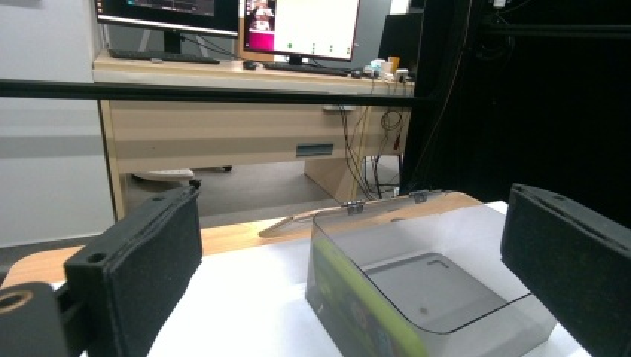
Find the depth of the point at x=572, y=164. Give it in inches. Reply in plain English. The estimated depth of the point at x=572, y=164 from the camera is 47.7 inches.
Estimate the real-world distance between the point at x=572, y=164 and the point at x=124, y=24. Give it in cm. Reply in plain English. The direct distance between the point at x=572, y=164 and the point at x=124, y=24 works out to 193.9 centimetres.
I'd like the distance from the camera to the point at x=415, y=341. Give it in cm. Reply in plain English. From the lens, the point at x=415, y=341 is about 21.2 centimetres away.
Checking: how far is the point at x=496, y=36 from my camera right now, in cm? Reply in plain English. The point at x=496, y=36 is at a depth of 135.5 centimetres.
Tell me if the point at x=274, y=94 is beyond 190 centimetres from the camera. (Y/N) N
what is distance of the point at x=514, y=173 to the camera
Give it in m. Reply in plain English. The point at x=514, y=173 has a depth from the camera of 1.420 metres.
